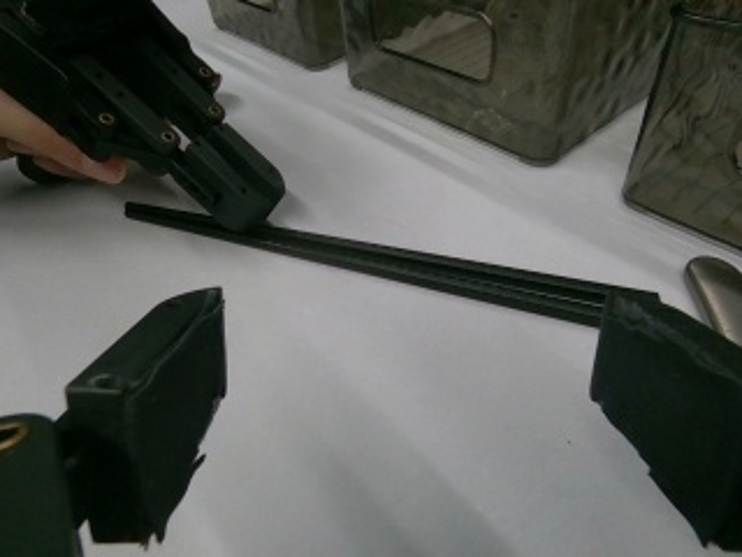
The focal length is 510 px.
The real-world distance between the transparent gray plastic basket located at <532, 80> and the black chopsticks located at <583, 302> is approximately 4.0 in.
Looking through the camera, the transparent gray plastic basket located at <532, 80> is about 8.5 in away.
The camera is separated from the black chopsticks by 7.0 in.
